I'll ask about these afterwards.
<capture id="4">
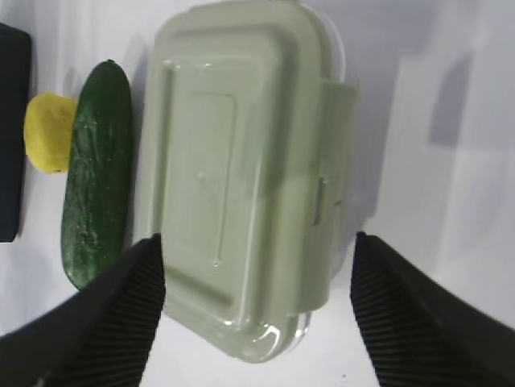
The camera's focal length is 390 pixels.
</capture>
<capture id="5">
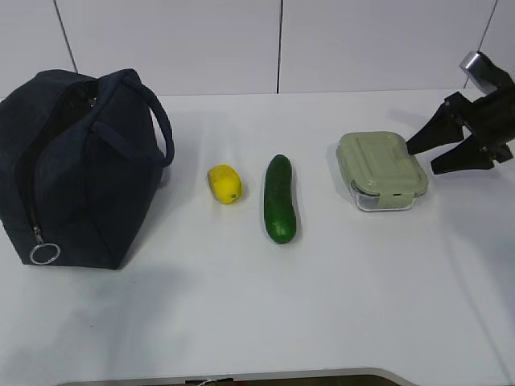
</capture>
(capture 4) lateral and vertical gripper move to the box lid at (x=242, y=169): left by 0.004 m, up by 0.013 m
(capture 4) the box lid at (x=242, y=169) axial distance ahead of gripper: 0.042 m
